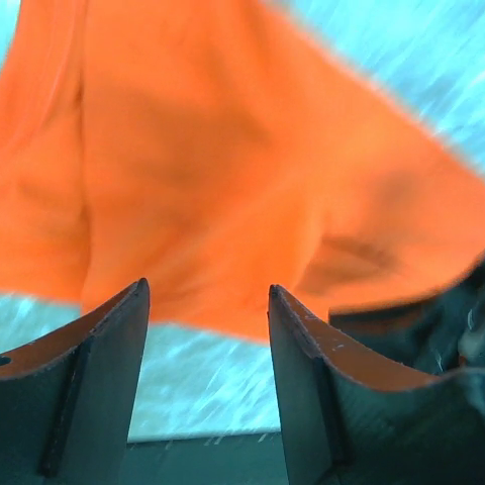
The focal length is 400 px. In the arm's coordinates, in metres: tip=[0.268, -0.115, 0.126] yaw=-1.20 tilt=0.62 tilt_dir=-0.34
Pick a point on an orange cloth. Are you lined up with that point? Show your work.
Orange cloth: pixel (181, 143)
Where the gripper would land, going straight down: (136, 201)
Offset right in the picture: about 0.030 m
Offset up in the picture: about 0.033 m
Picture right, in the arm's axes = (cos(yaw), sin(yaw)) = (cos(-1.20), sin(-1.20)) = (0.362, -0.932)
Picture up, in the arm's axes = (-sin(yaw), cos(yaw)) = (0.932, 0.362)
Move = offset right * picture right + offset up * picture up = 0.030 * (0.362, -0.932) + 0.033 * (0.932, 0.362) = (0.042, -0.016) m
Target = tip + move = (0.268, -0.115) + (0.042, -0.016) = (0.310, -0.131) m
Length of the move = sqrt(0.042^2 + (-0.016)^2) = 0.045 m
Lined up (within 0.02 m)? 0.045 >= 0.02, so no
